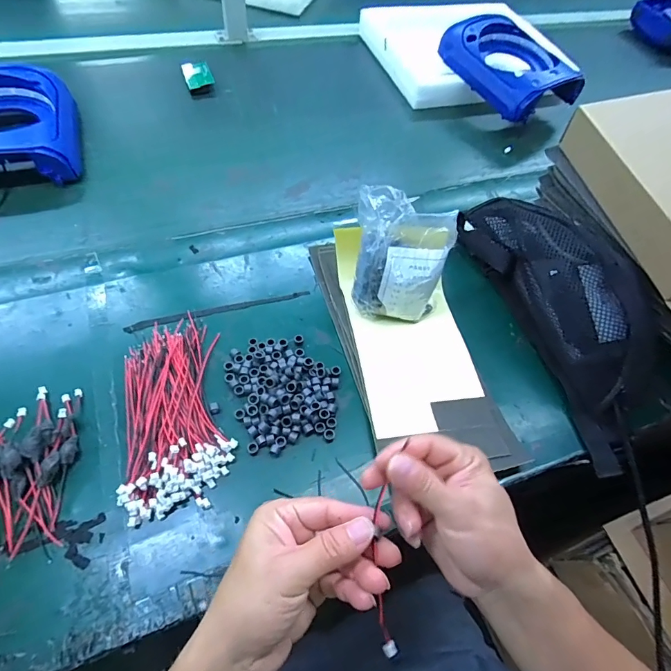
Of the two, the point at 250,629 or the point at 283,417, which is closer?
the point at 250,629

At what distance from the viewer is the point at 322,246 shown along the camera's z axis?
0.508 metres

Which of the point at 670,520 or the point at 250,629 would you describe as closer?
the point at 250,629

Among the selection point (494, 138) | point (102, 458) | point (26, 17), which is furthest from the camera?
point (26, 17)

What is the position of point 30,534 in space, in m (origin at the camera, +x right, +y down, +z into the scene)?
(-0.237, 0.154, 0.319)

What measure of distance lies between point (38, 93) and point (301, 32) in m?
0.469

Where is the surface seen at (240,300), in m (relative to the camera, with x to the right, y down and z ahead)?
(-0.108, -0.040, 0.469)

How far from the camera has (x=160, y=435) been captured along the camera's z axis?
36.2cm

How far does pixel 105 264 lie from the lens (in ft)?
1.568

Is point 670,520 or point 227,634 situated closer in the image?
point 227,634

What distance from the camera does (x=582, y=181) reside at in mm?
466

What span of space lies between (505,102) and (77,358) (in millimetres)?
709

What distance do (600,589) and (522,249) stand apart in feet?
1.444

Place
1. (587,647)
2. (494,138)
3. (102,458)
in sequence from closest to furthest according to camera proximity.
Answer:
(587,647) → (102,458) → (494,138)

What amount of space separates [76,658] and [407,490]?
0.844 ft

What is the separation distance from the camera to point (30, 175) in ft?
1.746

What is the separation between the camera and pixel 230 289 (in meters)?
0.475

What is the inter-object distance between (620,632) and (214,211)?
29.22 inches

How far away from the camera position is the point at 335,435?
389 mm

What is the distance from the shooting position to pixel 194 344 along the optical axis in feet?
1.398

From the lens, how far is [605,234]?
453mm

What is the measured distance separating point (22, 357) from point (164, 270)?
6.45 inches

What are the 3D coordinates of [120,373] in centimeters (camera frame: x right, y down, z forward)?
(-21.3, 3.7, 40.7)
